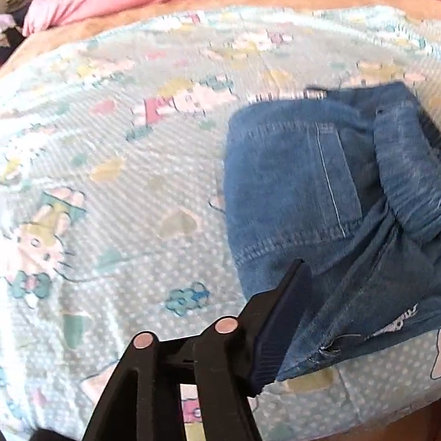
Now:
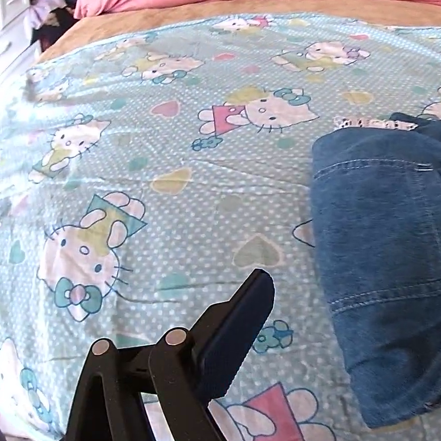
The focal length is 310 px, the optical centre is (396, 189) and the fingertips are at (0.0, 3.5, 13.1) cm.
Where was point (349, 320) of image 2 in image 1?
[249, 271]
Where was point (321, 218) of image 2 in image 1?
[228, 182]
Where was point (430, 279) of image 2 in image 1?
[323, 226]
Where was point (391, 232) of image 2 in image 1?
[288, 186]
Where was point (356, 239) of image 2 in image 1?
[256, 196]
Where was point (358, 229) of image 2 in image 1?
[258, 187]
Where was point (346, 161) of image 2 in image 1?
[253, 130]
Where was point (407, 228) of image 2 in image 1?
[302, 180]
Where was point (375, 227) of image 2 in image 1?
[274, 183]
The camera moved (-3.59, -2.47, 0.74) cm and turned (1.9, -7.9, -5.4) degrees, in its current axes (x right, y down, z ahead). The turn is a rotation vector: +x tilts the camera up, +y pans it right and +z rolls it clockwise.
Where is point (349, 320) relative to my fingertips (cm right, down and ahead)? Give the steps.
Same point in image 1: (249, 271)
Lens distortion: too large to triangulate
Depth: about 14.3 cm
Right of the camera: about -2.3 cm
Down from the camera: about 6.6 cm
Offset = (right, down, depth) - fingertips = (-2.3, 6.6, 14.3) - (0.0, 3.5, 13.1) = (-2.3, 3.1, 1.2) cm
Would closing now pinch that exact spot? no
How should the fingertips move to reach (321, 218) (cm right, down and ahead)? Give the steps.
Same point in image 1: (228, 182)
Lens distortion: too large to triangulate
Depth: about 18.7 cm
Right of the camera = (x - centre x) * depth / focal length = (321 - 396) * 18.7 / 310 = -4.5 cm
Down from the camera = (y - centre y) * depth / focal length = (218 - 189) * 18.7 / 310 = 1.7 cm
Offset = (right, down, depth) - fingertips = (-4.5, 1.7, 18.7) - (0.0, 3.5, 13.1) = (-4.5, -1.8, 5.6) cm
Would closing now pinch that exact spot? no
